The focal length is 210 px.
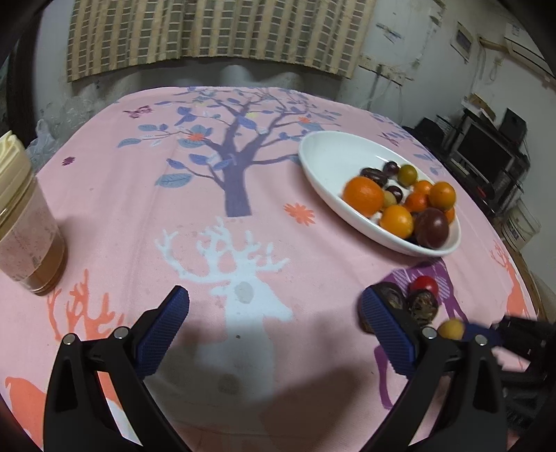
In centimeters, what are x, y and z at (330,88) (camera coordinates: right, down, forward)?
(29.5, -74.4, 92.6)

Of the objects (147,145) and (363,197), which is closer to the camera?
(363,197)

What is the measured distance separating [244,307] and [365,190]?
155mm

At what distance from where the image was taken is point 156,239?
16.0cm

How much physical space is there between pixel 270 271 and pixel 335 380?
0.10 m

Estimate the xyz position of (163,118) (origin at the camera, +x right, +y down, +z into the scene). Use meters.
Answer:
(-0.204, -0.203, 0.316)

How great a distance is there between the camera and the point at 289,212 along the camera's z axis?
0.688 feet

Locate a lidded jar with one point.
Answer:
(24, 223)

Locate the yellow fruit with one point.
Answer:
(450, 329)

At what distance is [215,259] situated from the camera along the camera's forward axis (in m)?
0.16

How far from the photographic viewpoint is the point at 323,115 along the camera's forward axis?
0.47 meters

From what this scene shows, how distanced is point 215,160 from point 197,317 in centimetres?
19.1

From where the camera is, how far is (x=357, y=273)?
176 millimetres

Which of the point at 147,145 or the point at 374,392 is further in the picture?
the point at 147,145

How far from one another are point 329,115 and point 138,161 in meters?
0.46

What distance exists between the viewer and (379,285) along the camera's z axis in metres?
0.15

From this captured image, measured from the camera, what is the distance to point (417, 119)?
1079 millimetres

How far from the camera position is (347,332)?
140 millimetres

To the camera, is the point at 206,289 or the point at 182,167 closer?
the point at 206,289
